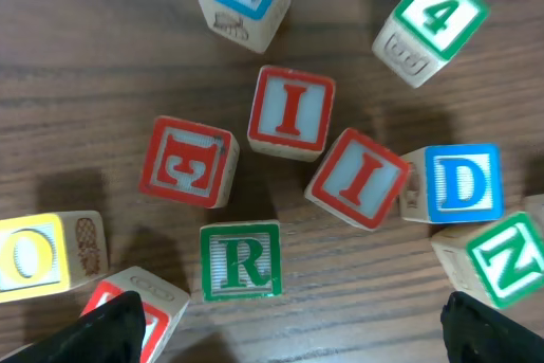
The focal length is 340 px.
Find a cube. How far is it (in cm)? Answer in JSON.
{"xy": [357, 181], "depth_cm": 13.1}
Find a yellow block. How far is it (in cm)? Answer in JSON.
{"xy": [33, 231], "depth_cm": 12.5}
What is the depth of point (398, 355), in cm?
15.9
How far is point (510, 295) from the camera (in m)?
0.13
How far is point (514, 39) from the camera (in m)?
0.17
